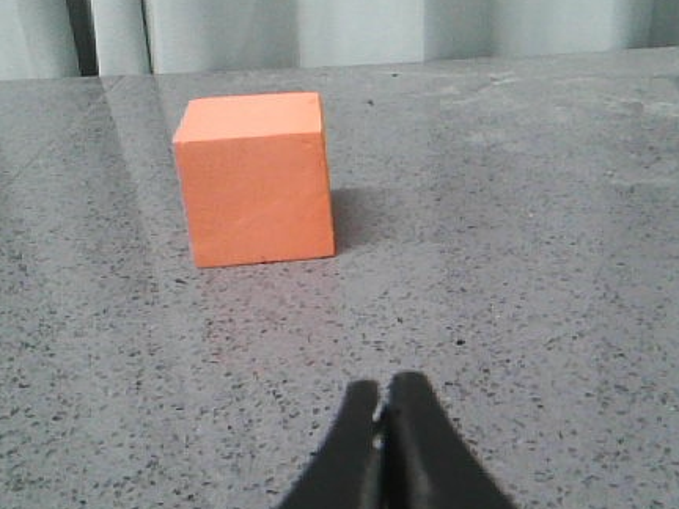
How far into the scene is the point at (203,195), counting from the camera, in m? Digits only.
0.327
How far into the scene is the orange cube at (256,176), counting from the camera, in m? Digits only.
0.324
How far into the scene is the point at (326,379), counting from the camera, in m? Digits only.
0.267
